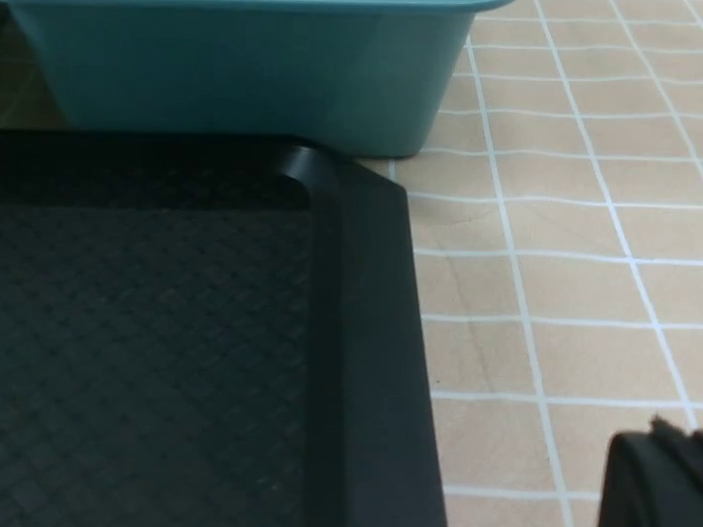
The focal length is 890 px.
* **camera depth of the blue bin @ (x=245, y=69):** 0.373 meters.
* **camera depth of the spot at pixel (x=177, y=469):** 0.272 meters.
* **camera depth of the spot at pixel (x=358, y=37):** 0.356 meters.
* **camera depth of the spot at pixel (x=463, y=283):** 0.349 meters.
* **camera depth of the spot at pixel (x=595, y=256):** 0.364 meters.
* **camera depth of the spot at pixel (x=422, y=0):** 0.338 meters.
